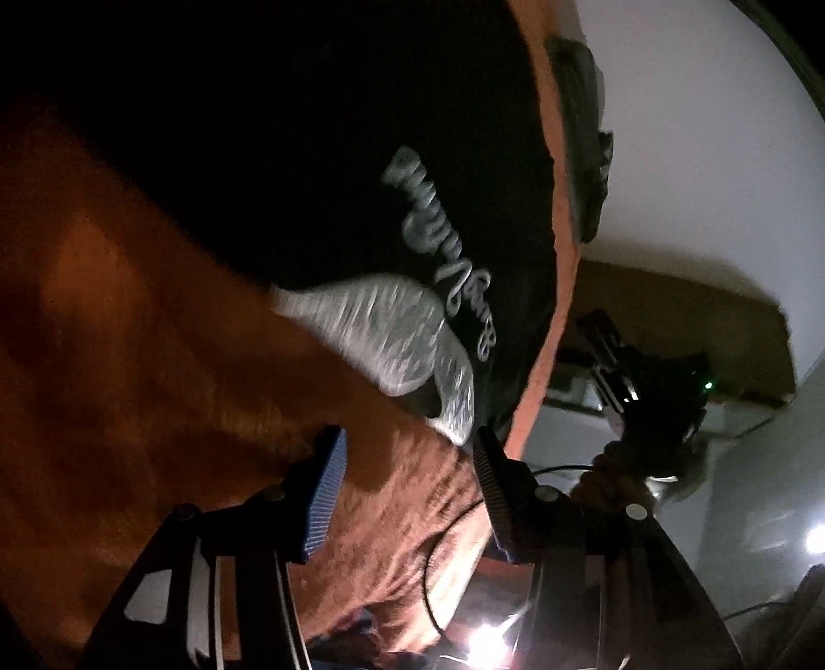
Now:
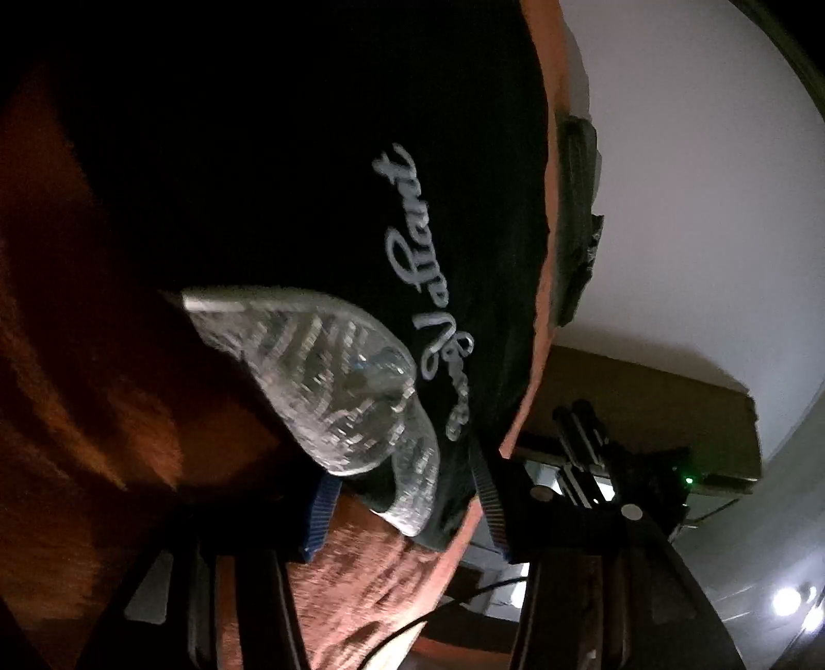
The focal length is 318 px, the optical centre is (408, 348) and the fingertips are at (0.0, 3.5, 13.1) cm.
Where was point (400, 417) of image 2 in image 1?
[437, 345]
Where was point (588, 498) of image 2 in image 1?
[618, 397]
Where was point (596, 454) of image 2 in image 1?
[616, 357]
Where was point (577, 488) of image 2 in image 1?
[607, 389]
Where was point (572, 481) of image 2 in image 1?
[602, 382]
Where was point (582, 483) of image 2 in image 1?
[612, 384]
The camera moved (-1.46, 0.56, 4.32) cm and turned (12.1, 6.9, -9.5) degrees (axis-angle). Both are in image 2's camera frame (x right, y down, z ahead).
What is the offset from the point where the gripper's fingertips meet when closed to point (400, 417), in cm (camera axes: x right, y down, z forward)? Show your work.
Same point in image 1: (437, 345)
Lens distortion: small
Corrected for the turn = (437, 345) rotated by (-12.1, -6.9, 9.5) degrees = (393, 414)
Shift in x = 393 - 400 = -7 px, too small to triangulate
Depth by eye ≈ 13.1 cm
Right of the camera = (x - centre x) × depth / focal length = (400 - 408) × 13.1 / 318 = -0.3 cm
Down from the camera = (y - centre y) × depth / focal length = (417 - 348) × 13.1 / 318 = 2.8 cm
Offset = (right, down, depth) - fingertips = (-0.3, 2.8, 13.1) - (0.0, 3.5, 13.1) = (-0.3, -0.7, 0.0) cm
Between the fingers? yes
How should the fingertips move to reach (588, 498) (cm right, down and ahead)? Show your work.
Same point in image 1: (618, 397)
Lens distortion: too large to triangulate
Depth by eye ≈ 24.6 cm
Right of the camera ≈ 17.4 cm
Down from the camera ≈ 14.4 cm
Offset = (right, down, depth) - fingertips = (17.4, 14.4, 24.6) - (0.0, 3.5, 13.1) = (17.4, 10.9, 11.5) cm
Between the fingers? no
